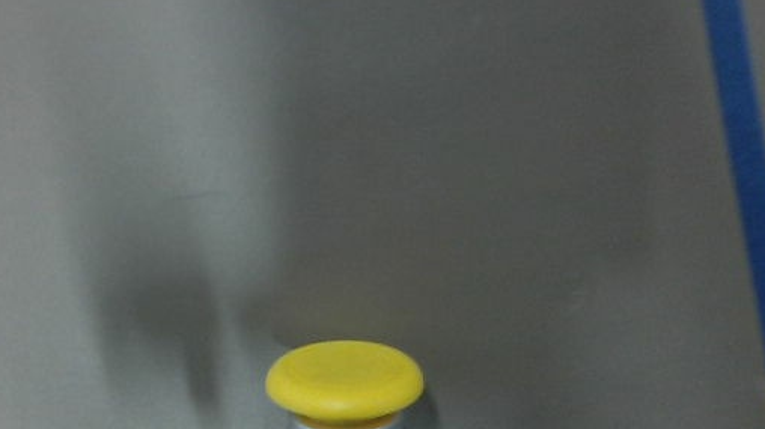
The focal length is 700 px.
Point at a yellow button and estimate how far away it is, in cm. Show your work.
Pixel: (335, 381)
Edge pixels: (267, 382), (422, 382)
Size in pixels = 422 - 267 = 155 px
True size ≈ 3.7 cm
Depth = focal length · true size / size in pixels = 700 · 3.7 / 155 = 16.7 cm
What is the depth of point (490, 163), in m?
0.181
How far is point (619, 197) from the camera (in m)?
0.182
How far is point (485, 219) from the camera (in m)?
0.184
